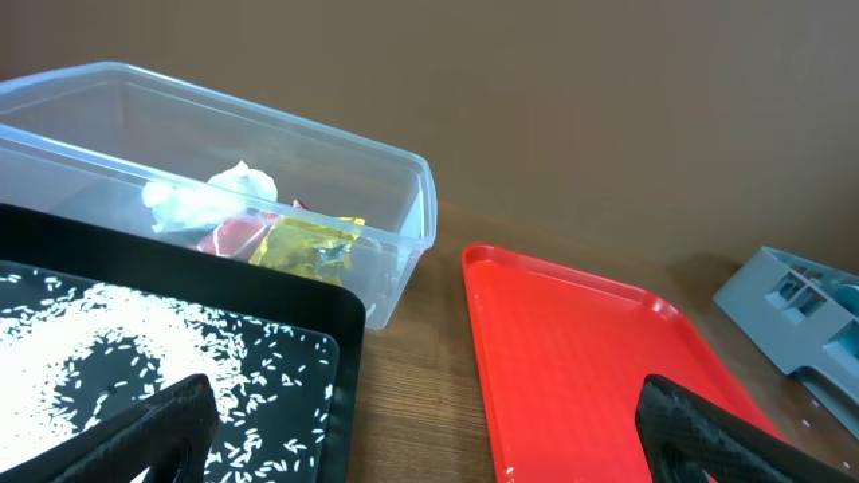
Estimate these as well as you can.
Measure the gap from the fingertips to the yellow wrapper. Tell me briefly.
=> Looks like 8.9 inches.
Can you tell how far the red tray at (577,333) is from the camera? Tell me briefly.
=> Estimated at 17.8 inches.
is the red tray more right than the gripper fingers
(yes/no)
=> Yes.
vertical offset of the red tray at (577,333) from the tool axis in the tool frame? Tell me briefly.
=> It's 8.3 inches down.
